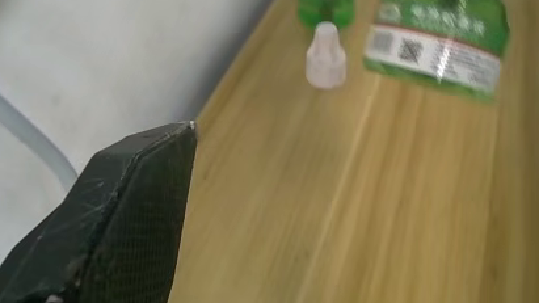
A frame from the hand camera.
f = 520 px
> The white cap at (324,57) or the green bottle at (441,29): which one is nearer the camera?
the green bottle
> How wide do my fingers need to spread to hold the white cap at (324,57)?
0.022m
> Determine the distance from the white cap at (324,57) to the green bottle at (441,29).
0.164m
